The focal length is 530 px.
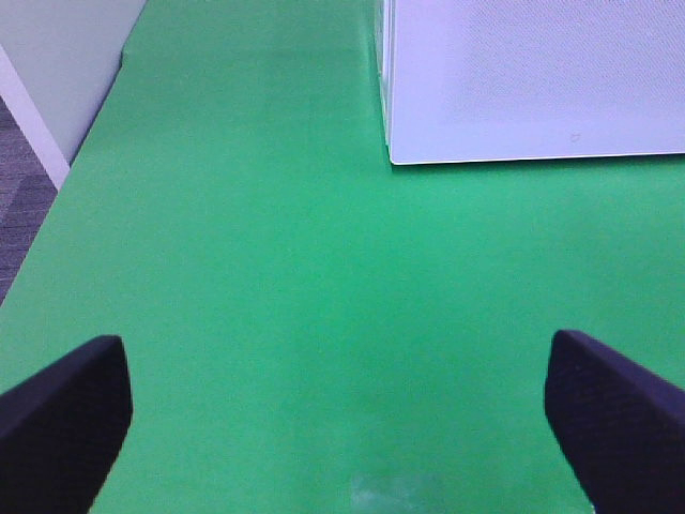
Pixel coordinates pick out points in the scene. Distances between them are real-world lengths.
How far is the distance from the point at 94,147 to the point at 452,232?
42.3 centimetres

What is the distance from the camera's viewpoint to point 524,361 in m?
0.399

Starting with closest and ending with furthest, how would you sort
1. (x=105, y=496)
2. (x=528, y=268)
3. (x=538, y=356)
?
1. (x=105, y=496)
2. (x=538, y=356)
3. (x=528, y=268)

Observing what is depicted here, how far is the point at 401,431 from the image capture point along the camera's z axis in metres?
0.367

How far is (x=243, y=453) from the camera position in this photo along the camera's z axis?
14.27 inches

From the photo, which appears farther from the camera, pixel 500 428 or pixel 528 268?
pixel 528 268

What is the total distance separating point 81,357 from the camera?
0.339 ft

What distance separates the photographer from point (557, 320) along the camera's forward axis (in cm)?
42.2

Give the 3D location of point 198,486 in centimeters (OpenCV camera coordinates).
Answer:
(-9.3, 16.6, 34.9)

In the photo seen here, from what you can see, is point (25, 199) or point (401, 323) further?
point (25, 199)

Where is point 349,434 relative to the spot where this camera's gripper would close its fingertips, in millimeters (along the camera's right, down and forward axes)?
(6, 107, 246)

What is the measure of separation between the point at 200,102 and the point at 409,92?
313mm

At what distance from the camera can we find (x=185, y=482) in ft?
1.155

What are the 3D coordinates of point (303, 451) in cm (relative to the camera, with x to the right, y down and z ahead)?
(-2.5, 14.8, 36.1)

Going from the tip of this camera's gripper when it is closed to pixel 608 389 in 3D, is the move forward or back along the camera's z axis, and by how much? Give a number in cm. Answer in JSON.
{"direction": "back", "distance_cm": 2.3}

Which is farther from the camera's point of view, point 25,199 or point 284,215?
point 25,199

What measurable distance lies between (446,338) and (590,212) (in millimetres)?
203

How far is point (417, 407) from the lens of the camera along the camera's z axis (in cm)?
37.8

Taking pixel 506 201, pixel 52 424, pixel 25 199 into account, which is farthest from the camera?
pixel 25 199

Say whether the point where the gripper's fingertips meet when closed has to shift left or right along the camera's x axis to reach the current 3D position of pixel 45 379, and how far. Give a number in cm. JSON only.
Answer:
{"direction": "left", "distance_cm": 5.2}

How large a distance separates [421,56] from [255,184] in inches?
8.51

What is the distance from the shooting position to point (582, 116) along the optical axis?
1.663 feet

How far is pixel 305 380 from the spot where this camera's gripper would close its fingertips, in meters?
0.289

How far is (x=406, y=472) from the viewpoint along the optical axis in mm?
348

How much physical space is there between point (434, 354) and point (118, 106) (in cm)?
51.5

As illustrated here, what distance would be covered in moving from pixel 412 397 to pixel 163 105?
0.491 metres

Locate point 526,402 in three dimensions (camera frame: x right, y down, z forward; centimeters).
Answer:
(13.1, 11.9, 37.7)
